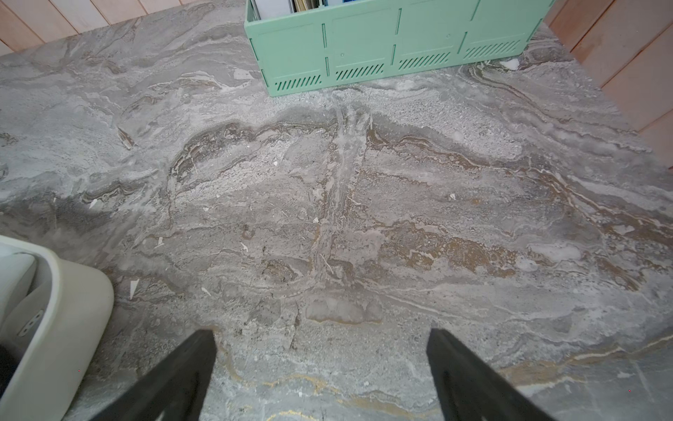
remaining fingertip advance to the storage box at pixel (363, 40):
26 cm.
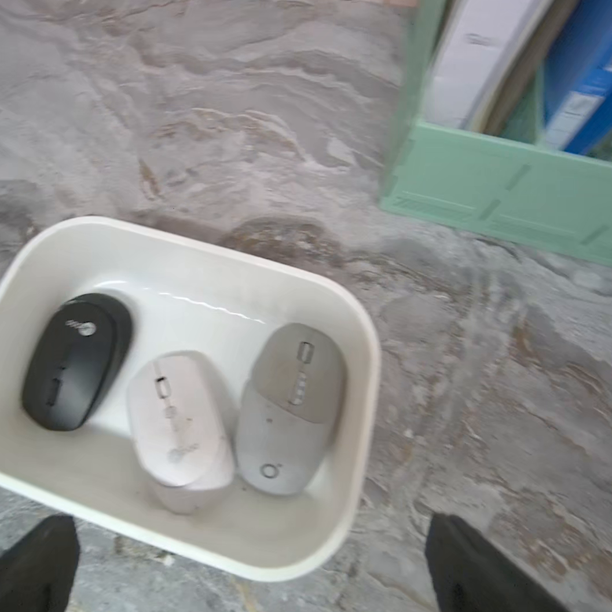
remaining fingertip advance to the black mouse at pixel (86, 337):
18 cm.
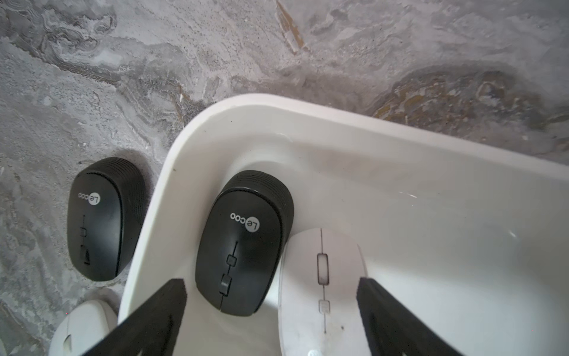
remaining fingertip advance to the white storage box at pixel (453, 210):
5 cm.
